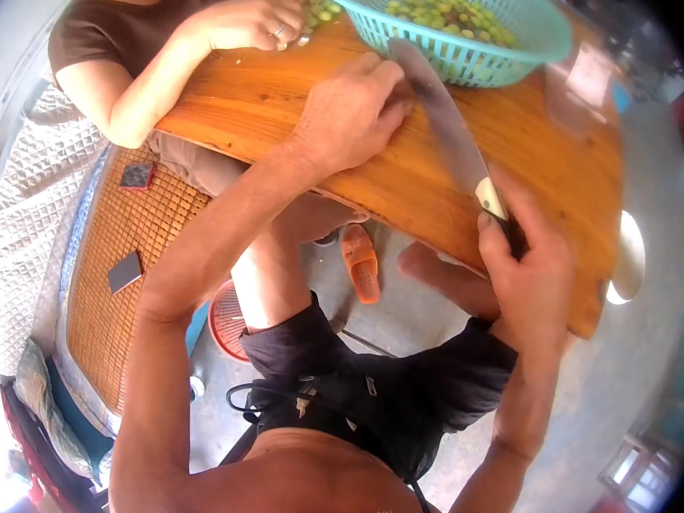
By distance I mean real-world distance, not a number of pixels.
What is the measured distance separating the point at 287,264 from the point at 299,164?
0.20 meters

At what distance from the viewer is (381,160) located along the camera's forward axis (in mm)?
249

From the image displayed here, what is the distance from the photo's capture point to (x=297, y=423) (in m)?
0.36

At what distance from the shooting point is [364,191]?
250mm

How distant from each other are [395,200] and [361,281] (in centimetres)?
65.5

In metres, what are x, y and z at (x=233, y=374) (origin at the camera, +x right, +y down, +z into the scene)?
(-0.428, 0.475, 0.940)

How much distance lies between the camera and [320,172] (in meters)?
0.22

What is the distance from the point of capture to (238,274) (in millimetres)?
362

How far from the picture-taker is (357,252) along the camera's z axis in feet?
2.84

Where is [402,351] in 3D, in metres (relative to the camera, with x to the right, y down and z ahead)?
(0.213, 0.322, 0.869)

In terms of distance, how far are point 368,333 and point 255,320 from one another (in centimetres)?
57.0

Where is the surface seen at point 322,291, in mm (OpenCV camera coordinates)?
(-66, 122, 928)

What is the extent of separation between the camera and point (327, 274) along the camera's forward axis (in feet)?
3.05

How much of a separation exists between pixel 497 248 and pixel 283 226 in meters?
0.29

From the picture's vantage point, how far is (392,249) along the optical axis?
87.3 cm

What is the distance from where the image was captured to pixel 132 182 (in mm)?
898
